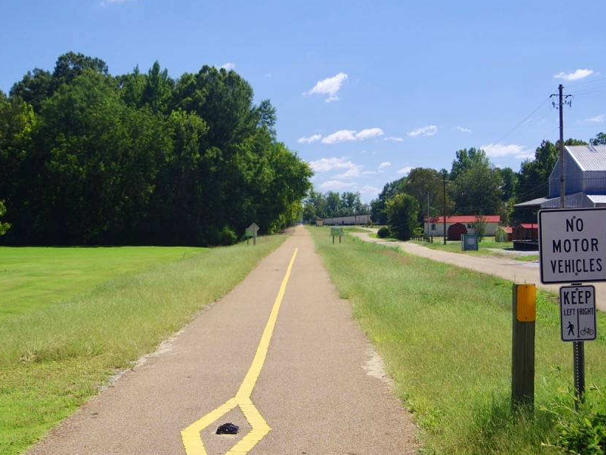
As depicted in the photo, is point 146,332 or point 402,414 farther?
point 146,332

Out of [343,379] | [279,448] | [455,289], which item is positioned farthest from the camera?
[455,289]

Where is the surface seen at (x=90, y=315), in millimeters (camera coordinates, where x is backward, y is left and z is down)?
(-14048, 4642, 1916)

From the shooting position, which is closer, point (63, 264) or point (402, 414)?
point (402, 414)

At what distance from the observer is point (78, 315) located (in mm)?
13903

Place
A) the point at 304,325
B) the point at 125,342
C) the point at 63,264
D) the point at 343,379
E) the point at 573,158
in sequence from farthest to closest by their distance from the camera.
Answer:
the point at 573,158 → the point at 63,264 → the point at 304,325 → the point at 125,342 → the point at 343,379

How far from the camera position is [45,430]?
6.41 metres

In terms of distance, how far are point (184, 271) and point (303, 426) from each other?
20760 millimetres

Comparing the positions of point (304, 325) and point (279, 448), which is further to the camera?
point (304, 325)

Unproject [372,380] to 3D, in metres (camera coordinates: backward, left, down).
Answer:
(-8.96, -0.91, 2.04)

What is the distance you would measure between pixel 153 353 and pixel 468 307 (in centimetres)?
839

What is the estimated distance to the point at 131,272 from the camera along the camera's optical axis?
109 ft

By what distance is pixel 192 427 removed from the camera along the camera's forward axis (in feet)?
21.8

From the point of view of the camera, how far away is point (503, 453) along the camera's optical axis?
5.53m

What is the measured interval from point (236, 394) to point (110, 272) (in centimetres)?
2775

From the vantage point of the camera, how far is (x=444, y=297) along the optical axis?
18681mm

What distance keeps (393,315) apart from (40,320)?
7485 millimetres

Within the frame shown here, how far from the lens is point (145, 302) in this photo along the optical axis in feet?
53.8

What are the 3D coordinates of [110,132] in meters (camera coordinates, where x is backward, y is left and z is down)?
(-77.02, 23.04, -11.30)

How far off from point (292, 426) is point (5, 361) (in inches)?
214

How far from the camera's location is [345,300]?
19.3 metres

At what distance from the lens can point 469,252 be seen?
57.7m

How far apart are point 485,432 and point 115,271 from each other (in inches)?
1241
